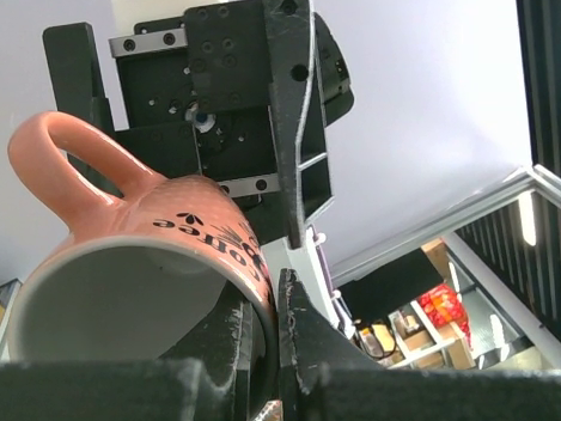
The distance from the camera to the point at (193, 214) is 12.3 centimeters.
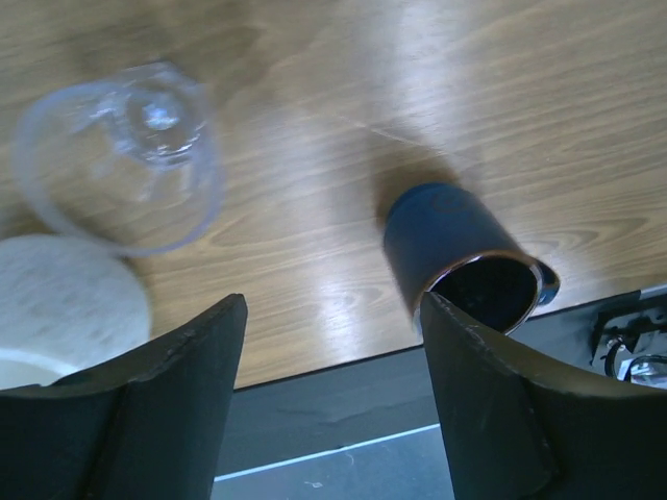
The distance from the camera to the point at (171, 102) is 19.2 centimeters.
